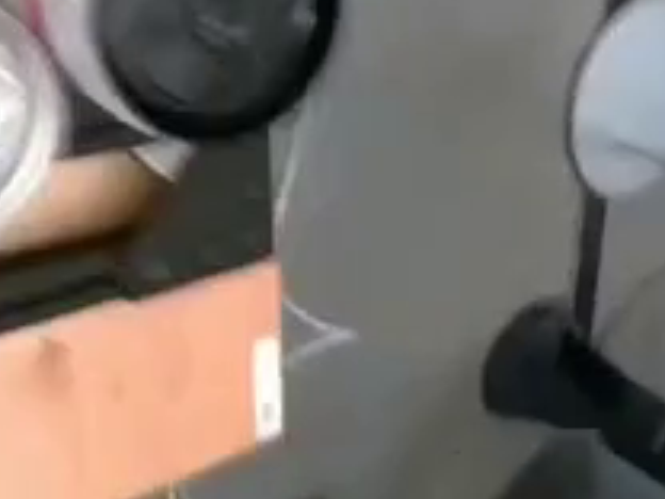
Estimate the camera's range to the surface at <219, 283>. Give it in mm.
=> approximately 440 millimeters
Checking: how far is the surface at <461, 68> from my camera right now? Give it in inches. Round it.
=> approximately 62 inches
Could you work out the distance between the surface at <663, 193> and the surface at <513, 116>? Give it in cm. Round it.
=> approximately 49 centimeters
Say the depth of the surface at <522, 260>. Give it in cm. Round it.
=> approximately 182 centimeters
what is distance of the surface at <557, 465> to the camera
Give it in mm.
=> approximately 95 millimeters
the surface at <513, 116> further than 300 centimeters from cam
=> no
